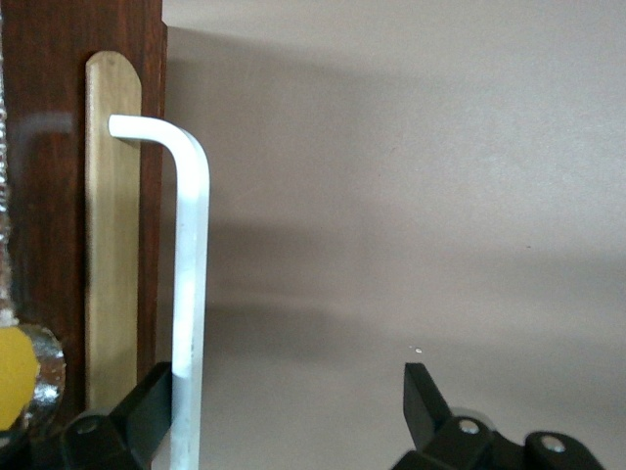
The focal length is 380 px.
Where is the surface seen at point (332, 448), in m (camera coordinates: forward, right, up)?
(0.295, 0.013, -0.164)

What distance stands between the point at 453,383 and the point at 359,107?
21.1cm

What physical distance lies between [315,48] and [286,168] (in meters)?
0.086

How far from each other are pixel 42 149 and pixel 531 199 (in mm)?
273

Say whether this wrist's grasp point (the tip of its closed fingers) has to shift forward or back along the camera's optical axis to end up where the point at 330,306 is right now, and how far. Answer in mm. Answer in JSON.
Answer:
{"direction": "forward", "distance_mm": 118}

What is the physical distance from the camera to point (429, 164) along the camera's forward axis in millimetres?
263

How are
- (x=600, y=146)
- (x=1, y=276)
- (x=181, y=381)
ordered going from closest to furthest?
(x=1, y=276) < (x=181, y=381) < (x=600, y=146)

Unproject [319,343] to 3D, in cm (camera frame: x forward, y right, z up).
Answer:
(28.7, 0.2, -7.9)

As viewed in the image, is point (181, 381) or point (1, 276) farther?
point (181, 381)

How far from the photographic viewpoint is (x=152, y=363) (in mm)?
190

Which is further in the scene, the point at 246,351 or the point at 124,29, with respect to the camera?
the point at 246,351

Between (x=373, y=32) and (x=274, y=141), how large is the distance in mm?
100

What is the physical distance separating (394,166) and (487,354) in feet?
0.497

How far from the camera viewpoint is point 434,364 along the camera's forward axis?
27.9 centimetres

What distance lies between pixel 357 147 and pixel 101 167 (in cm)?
17.2

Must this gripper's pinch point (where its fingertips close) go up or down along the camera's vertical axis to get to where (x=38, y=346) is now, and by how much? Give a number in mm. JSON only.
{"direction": "up", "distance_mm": 27}

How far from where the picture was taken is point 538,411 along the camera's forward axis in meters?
0.273

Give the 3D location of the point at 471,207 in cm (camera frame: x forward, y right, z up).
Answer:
(26.3, 10.9, 2.2)

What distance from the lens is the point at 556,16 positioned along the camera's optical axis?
9.59 inches

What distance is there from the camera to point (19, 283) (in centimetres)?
12.0

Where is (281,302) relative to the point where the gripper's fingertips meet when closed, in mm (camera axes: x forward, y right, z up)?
(122, -16, 15)

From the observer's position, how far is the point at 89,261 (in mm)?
139

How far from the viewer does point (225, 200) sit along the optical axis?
282mm

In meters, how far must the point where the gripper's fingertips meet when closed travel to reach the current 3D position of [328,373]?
0.132

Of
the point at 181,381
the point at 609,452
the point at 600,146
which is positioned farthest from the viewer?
the point at 609,452

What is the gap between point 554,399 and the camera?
0.889 ft
